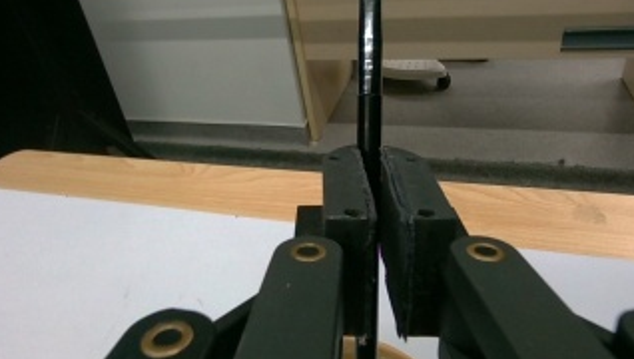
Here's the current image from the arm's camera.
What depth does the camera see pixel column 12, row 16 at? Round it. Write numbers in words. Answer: Four feet.
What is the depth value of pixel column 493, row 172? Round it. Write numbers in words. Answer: Four feet.
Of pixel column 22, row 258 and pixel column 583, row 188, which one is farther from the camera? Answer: Pixel column 583, row 188.
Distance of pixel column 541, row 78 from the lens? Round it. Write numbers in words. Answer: Six feet.
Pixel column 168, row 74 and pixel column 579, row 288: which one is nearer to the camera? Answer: Pixel column 579, row 288.
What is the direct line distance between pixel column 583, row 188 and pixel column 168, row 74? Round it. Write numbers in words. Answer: Five feet.
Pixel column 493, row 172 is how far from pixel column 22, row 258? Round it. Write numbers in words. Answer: Four feet.
